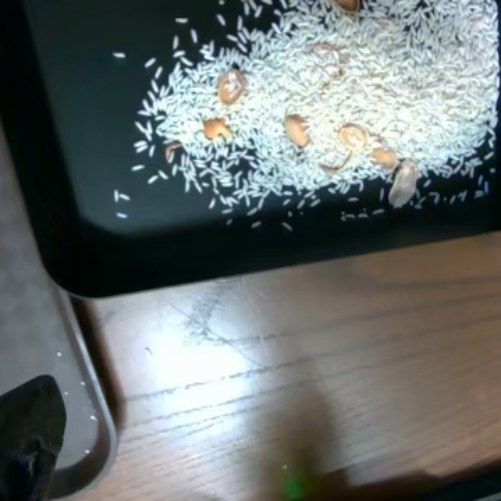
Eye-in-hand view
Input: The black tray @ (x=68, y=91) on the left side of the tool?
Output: Yep
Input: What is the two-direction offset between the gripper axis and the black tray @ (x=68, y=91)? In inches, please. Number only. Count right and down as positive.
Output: (-4.5, -1.9)
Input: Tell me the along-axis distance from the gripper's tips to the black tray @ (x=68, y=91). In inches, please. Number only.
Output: 7.2
